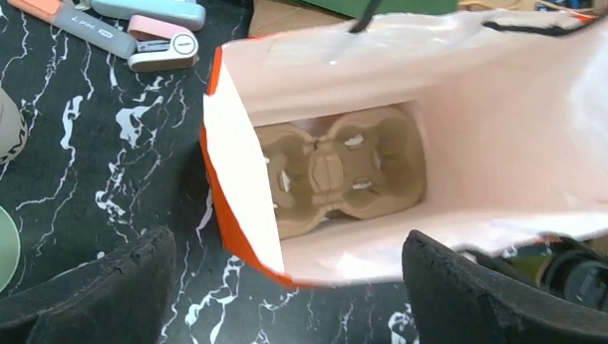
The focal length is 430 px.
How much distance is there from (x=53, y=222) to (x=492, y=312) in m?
0.403

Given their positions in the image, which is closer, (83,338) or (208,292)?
(83,338)

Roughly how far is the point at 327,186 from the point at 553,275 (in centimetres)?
22.6

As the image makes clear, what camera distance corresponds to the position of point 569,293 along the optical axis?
386mm

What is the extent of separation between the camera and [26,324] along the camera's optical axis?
0.067 m

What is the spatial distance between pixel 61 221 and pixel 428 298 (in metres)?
0.371

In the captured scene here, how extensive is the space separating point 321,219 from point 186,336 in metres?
0.171

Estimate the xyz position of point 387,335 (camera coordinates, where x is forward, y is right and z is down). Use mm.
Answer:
(460, 90, 176)

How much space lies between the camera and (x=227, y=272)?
1.386ft

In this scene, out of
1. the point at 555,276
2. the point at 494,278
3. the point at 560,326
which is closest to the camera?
the point at 560,326

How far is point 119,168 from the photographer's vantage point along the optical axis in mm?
407

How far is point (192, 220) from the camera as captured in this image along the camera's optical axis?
41.9cm

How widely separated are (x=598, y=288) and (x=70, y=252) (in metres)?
0.490

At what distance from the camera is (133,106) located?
0.418m

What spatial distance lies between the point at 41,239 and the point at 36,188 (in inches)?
1.83

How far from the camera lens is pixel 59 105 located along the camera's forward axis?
39.9cm

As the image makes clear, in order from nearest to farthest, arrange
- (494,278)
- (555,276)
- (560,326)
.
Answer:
(560,326) < (494,278) < (555,276)

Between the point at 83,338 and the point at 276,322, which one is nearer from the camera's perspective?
the point at 83,338

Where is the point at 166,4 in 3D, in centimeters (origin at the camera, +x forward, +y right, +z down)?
(41.2, -13.1, -16.0)

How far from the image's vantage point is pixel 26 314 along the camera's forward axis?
7.3 centimetres

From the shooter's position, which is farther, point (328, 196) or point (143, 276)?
point (328, 196)

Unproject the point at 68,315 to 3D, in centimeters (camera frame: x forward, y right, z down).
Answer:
(7.6, -4.3, 2.6)

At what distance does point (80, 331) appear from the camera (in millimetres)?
80
